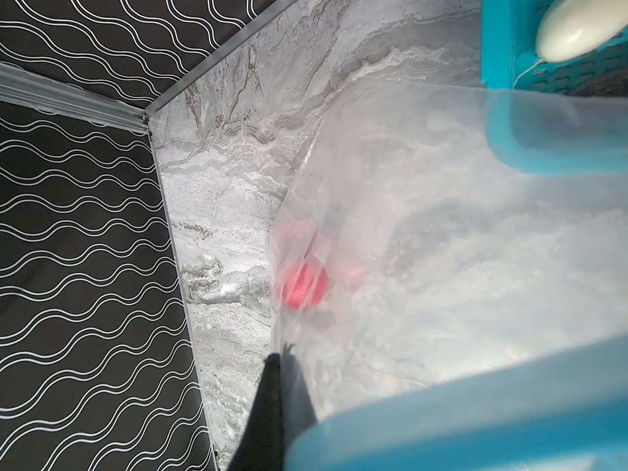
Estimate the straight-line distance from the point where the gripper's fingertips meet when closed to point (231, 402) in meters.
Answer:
0.44

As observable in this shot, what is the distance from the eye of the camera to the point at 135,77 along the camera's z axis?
0.43m

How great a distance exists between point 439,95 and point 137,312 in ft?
1.83

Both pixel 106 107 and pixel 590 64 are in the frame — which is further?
pixel 106 107

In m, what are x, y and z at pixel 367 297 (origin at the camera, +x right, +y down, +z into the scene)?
(0.066, 0.072, 0.347)

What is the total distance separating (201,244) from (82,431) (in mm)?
297

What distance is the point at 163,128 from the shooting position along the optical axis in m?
0.47

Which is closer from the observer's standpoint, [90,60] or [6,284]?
[6,284]

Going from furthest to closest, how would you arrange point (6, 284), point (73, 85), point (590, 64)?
1. point (73, 85)
2. point (6, 284)
3. point (590, 64)

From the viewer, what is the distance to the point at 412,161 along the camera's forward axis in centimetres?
31.3

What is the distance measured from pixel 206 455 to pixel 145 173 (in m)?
0.56

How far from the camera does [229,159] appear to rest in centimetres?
41.3

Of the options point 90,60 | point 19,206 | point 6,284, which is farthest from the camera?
point 90,60

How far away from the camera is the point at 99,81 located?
16.22 inches

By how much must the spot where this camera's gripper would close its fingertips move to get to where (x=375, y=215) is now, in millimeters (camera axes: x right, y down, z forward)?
(85, -70, 238)

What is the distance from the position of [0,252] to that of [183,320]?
0.31m

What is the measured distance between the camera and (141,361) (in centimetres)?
44.7

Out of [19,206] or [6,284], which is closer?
[6,284]

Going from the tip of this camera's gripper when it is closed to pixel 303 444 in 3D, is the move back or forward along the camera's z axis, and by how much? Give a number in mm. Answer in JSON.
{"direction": "back", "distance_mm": 35}

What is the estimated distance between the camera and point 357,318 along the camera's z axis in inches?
13.90

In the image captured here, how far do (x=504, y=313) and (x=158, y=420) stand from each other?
1.794 ft

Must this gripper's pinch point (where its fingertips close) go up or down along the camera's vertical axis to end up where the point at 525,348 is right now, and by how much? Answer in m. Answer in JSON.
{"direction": "down", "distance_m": 0.058}

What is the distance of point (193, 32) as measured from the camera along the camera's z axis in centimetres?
38.7

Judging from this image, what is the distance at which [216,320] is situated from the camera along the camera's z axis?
1.487ft

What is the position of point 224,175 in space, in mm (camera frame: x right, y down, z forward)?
(-150, -94, 420)

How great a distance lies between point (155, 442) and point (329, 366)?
34.8 centimetres

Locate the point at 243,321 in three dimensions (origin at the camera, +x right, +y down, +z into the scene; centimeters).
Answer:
(-11.9, 13.0, 43.0)
